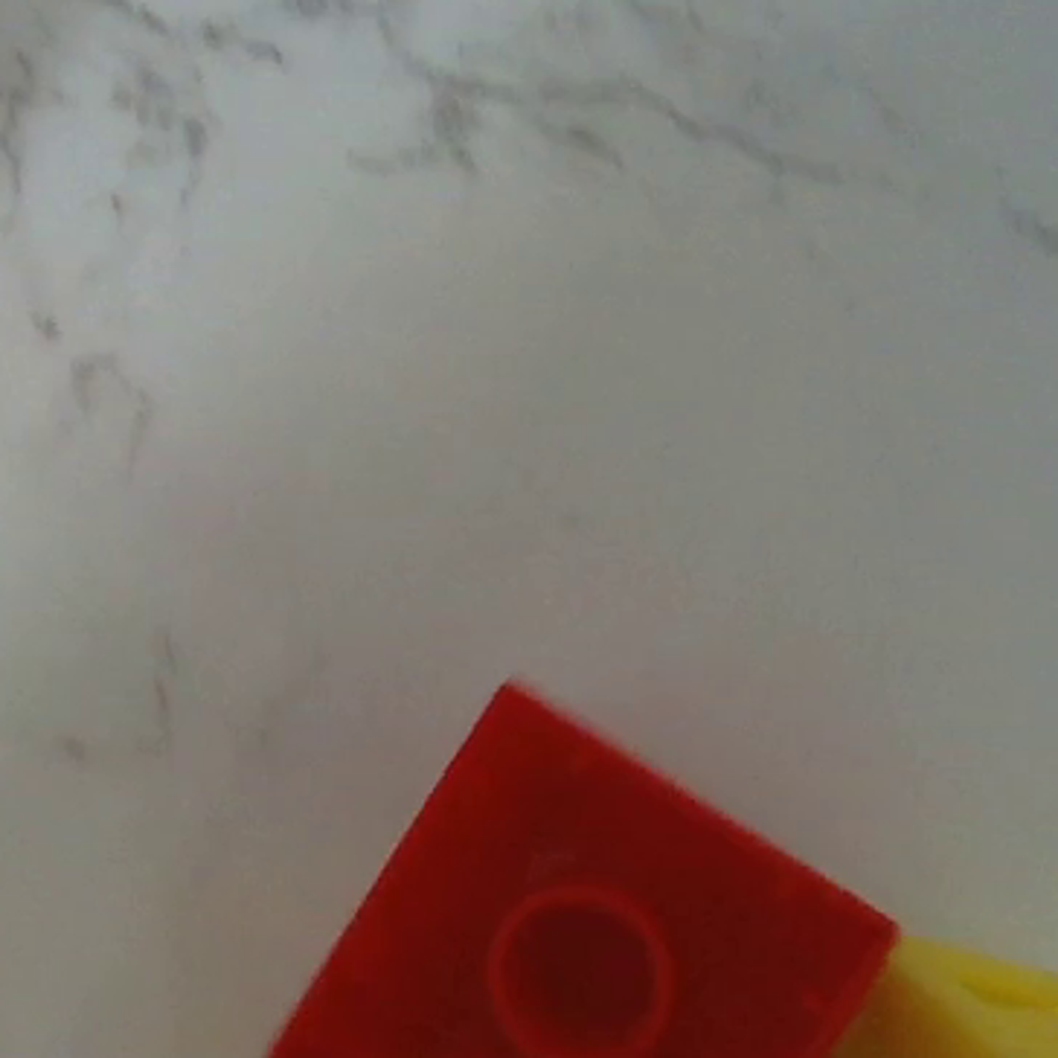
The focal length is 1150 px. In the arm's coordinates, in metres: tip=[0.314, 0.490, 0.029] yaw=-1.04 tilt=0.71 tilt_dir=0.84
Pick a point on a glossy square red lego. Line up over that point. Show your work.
Glossy square red lego: pixel (562, 1033)
Going straight down, the gripper lands at: (384, 991)
Gap right in the picture ~ 0.015 m
Gap up in the picture ~ -0.001 m
Picture right, in the arm's axes = (cos(yaw), sin(yaw)) = (cos(-1.04), sin(-1.04)) = (0.506, -0.862)
Picture up, in the arm's axes = (-sin(yaw), cos(yaw)) = (0.862, 0.506)
Move = gap right * picture right + gap up * picture up = 0.015 * (0.506, -0.862) + (-0.001) * (0.862, 0.506) = (0.007, -0.013) m
New position = tip + move = (0.314, 0.490) + (0.007, -0.013) = (0.321, 0.477) m
Distance to move = sqrt(0.007**2 + (-0.013)**2) = 0.015 m
Lined up to begin with (within 0.02 m)? 0.015 < 0.02, so yes
